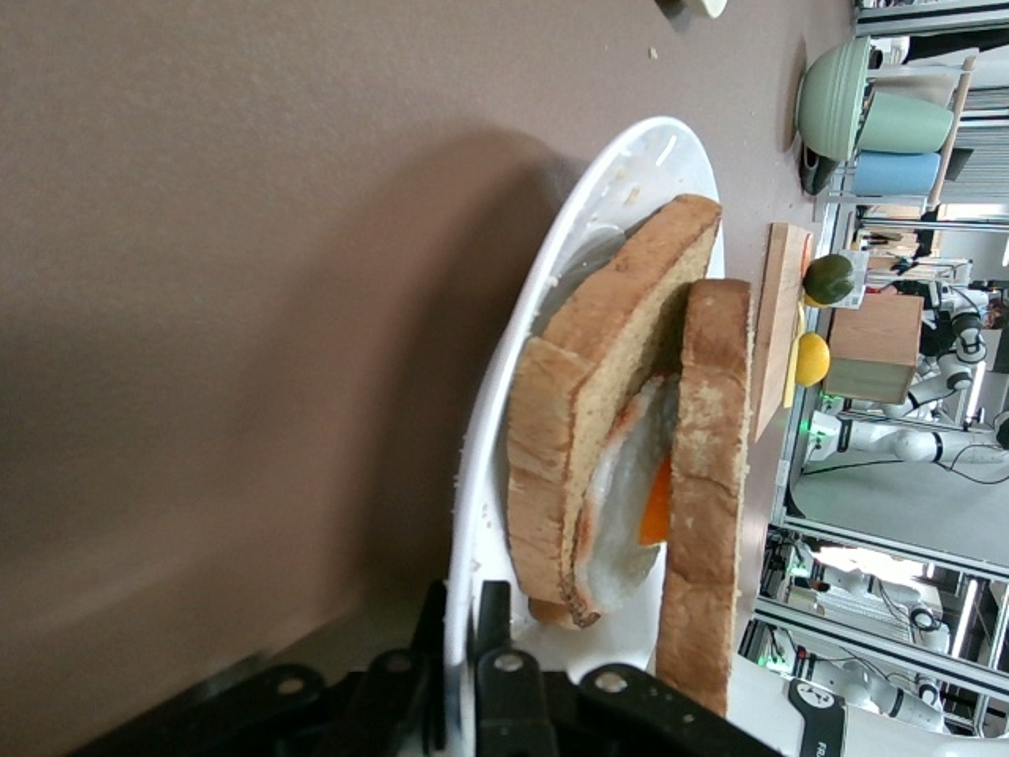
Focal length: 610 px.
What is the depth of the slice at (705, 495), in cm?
15.9
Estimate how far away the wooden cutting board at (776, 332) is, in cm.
69.8
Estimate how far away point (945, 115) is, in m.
0.841
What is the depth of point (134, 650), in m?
0.096
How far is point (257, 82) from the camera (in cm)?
9.8
